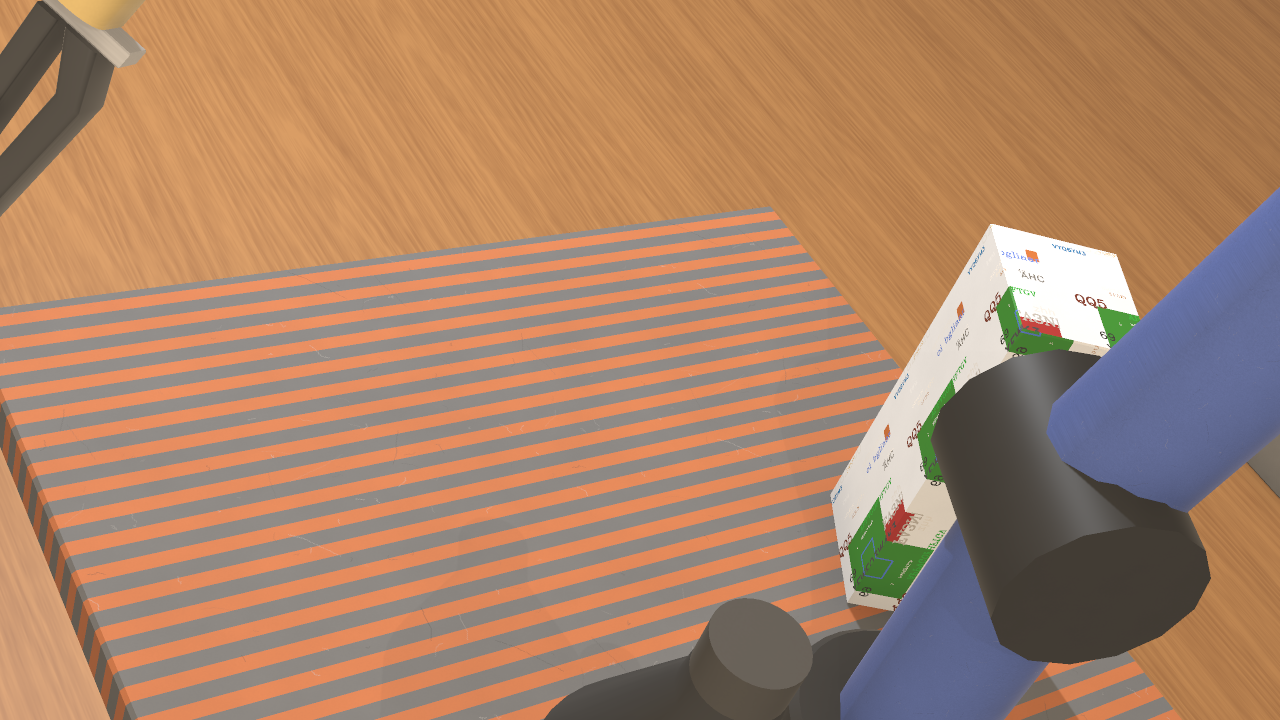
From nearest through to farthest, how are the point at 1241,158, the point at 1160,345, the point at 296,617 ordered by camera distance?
the point at 1160,345 → the point at 296,617 → the point at 1241,158

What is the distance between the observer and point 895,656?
785 millimetres

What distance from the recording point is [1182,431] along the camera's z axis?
0.66 metres

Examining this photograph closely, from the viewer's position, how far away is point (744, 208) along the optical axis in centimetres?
245.0

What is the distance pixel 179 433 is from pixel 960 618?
1.290 ft

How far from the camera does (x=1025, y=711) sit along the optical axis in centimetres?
91.7

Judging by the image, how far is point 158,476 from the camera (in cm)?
84.5

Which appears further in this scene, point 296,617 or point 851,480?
point 851,480

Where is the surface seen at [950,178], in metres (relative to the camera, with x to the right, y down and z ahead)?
(0.478, -0.279, 2.681)

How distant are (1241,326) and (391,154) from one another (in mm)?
1750

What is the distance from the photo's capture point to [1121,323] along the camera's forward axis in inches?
32.57

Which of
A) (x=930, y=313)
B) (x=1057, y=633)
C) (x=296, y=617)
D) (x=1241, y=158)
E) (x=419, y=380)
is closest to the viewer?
(x=1057, y=633)

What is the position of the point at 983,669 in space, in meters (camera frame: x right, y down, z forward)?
(0.149, 0.134, 0.754)

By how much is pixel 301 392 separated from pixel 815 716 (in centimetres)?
31.5

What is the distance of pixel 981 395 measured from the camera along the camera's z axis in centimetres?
73.2

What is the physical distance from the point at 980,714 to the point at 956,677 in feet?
0.09

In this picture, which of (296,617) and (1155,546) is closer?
(1155,546)

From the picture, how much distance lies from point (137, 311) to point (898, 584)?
1.399ft

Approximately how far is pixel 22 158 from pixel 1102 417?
0.41m

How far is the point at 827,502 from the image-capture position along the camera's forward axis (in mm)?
983

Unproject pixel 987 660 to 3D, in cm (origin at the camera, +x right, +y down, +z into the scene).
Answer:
(15.0, 12.9, 75.1)

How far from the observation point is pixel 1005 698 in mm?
770
